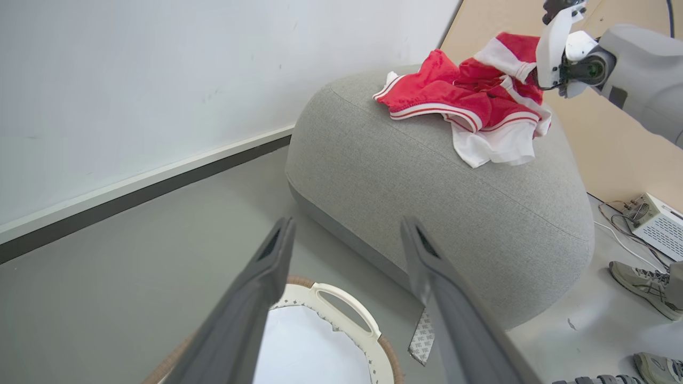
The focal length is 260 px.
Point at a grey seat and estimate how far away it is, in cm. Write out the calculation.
Location: (427, 186)
Edge pixels: (295, 130), (594, 247)
Size in pixels = √((594 − 295)² + (247 − 130)²) = 321 px
Real size ≈ 53.8 cm
Depth = focal length × real size / size in pixels = 260 × 53.8 / 321 = 43.6 cm
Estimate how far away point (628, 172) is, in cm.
128.5
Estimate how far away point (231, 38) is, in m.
0.503
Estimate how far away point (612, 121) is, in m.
1.222
